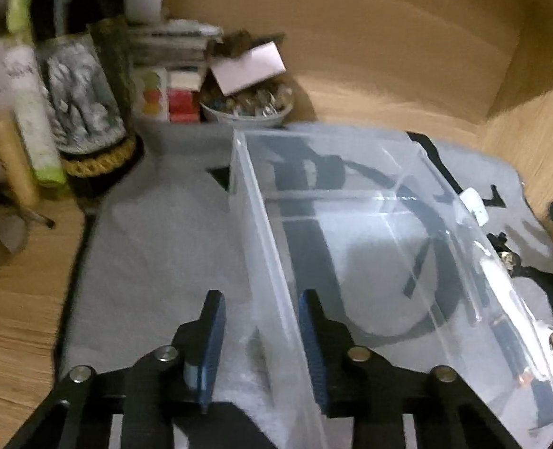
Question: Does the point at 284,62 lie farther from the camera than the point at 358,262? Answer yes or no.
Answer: yes

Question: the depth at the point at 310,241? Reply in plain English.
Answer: Looking through the camera, the point at 310,241 is about 23.3cm away.

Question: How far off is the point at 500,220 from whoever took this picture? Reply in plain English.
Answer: Measured from the camera, the point at 500,220 is 31.7cm away.

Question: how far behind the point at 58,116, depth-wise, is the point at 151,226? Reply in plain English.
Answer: The difference in camera distance, the point at 151,226 minus the point at 58,116, is 6.7cm.

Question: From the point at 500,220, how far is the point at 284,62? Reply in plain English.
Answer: As the crow flies, the point at 500,220 to the point at 284,62 is 36.2cm.

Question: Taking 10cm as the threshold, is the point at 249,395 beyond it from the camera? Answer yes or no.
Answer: yes

